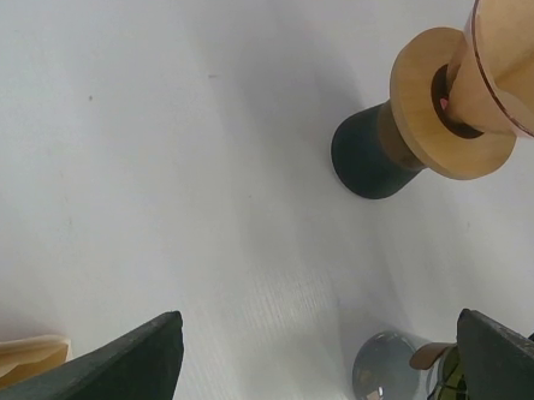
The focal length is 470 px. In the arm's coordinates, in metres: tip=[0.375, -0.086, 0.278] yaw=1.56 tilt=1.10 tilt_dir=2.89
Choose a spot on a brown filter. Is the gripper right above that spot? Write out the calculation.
Brown filter: pixel (522, 73)
Spot straight below the gripper: (188, 335)
Offset right in the image ≈ 0.203 m
Offset up in the image ≈ 0.187 m
Image right, in the arm's axes = (cos(yaw), sin(yaw)) = (cos(1.56), sin(1.56)) = (0.011, 1.000)
Image up, in the arm's axes = (-sin(yaw), cos(yaw)) = (-1.000, 0.011)
Move = offset right × image right + offset up × image up = 0.203 × (0.011, 1.000) + 0.187 × (-1.000, 0.011) = (-0.185, 0.205) m
Target = tip + move = (0.375, -0.086) + (-0.185, 0.205) = (0.190, 0.119) m
Distance to move = √((-0.185)² + 0.205²) = 0.276 m
Lined up (within 0.02 m)? 0.276 ≥ 0.02, so no
